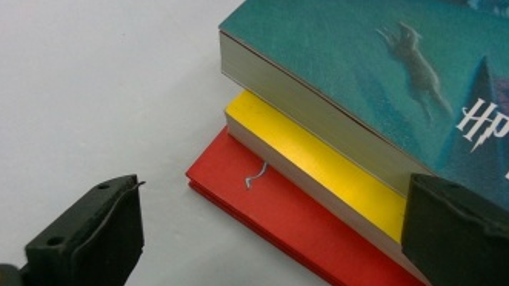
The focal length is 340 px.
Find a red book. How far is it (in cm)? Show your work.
Pixel: (274, 208)
Edges: (327, 281), (361, 237)
Span in the image = √((361 − 327)² + (281 − 237)²) = 56 px
Actual span ≈ 2.0 cm
Depth = focal length × actual span ÷ span in the image = 340 × 2.0 ÷ 56 = 12.1 cm
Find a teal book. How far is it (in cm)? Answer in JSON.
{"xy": [417, 71], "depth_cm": 10.0}
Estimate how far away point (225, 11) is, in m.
0.191
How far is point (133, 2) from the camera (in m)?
0.204
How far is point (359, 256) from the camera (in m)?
0.117
